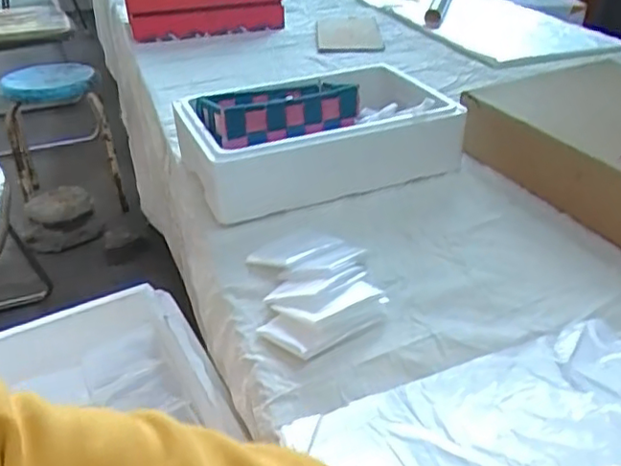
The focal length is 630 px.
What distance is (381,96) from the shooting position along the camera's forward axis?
2.647 feet

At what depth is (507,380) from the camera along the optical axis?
19.52 inches

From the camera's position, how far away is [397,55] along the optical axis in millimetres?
1156

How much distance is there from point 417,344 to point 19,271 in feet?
4.315

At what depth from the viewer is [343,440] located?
1.483 ft

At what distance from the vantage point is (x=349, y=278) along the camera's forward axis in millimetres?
581

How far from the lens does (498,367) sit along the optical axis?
1.660 ft

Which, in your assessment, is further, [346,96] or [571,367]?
[346,96]

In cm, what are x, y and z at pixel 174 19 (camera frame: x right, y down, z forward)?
(-28.0, -44.0, 129.4)

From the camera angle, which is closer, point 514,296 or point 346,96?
point 514,296

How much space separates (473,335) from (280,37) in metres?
0.863

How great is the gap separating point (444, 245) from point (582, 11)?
118.4 centimetres

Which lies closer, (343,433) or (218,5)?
(343,433)

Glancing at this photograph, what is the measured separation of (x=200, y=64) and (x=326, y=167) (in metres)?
0.570

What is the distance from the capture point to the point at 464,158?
794 mm

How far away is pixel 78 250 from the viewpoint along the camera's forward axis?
1656 millimetres

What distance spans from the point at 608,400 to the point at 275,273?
307 millimetres

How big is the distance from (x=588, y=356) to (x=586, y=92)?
368 mm

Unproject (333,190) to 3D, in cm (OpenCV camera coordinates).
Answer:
(2.6, -5.0, 73.2)

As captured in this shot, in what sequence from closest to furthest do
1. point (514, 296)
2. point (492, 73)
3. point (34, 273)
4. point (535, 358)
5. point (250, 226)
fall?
point (535, 358)
point (514, 296)
point (250, 226)
point (492, 73)
point (34, 273)

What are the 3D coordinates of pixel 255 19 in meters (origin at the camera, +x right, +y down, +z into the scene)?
(-0.116, -0.449, 1.319)

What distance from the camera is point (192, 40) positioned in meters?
1.280

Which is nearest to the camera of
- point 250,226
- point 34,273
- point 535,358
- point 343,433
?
point 343,433
